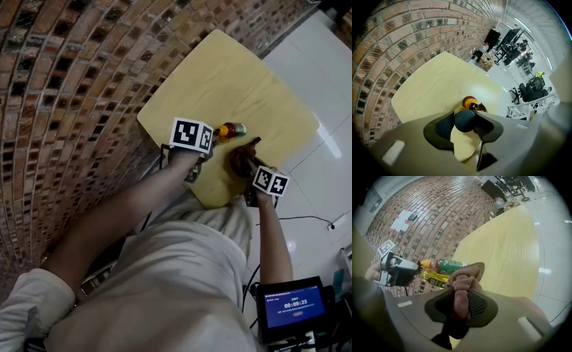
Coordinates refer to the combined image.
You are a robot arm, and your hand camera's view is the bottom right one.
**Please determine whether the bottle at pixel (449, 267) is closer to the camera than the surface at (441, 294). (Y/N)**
N.

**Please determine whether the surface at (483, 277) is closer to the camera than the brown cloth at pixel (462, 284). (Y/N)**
N.

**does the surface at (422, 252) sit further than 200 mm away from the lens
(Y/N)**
Y.

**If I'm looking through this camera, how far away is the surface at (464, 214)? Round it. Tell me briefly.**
The z-distance from the camera to the surface at (464, 214) is 24 in.

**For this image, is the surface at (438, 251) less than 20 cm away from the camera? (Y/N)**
N.

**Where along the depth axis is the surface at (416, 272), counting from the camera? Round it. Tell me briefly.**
The surface at (416, 272) sits 6 in from the camera.

